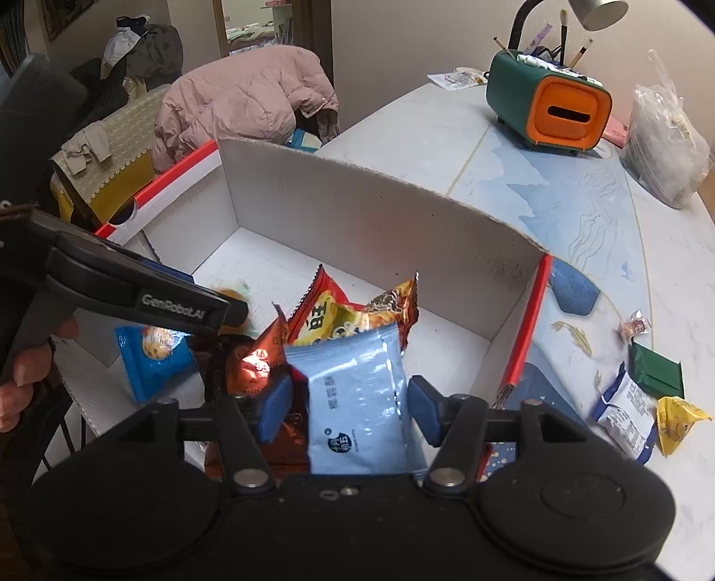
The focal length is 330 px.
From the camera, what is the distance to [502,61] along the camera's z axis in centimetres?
39.6

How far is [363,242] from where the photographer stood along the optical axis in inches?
10.15

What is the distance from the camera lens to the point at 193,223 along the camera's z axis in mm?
272

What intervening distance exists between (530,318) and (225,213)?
28.4 cm

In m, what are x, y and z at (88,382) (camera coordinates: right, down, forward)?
(-0.162, 0.048, 0.154)

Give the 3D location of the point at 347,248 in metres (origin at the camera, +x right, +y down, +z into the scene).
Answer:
(-0.003, -0.046, 0.273)

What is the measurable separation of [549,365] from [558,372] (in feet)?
0.033

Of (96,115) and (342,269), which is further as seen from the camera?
(96,115)

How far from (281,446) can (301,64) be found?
1015 millimetres

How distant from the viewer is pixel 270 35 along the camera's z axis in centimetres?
244.2

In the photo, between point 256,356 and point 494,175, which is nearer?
point 256,356

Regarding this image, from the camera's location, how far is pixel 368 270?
27.8 cm

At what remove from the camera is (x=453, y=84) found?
615 mm

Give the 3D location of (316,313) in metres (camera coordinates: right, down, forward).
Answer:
(-0.023, 0.005, 0.217)

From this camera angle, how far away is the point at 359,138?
44.6cm

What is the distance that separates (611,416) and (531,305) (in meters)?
0.155

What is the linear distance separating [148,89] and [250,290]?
1.740 m

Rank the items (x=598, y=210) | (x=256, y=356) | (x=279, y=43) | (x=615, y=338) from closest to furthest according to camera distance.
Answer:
(x=256, y=356) → (x=615, y=338) → (x=598, y=210) → (x=279, y=43)

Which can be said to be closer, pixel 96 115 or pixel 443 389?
pixel 443 389

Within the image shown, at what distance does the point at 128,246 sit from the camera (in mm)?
216

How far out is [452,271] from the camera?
0.749ft

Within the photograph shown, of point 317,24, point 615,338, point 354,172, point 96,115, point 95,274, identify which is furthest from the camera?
point 317,24

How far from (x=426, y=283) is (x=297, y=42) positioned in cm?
276.9
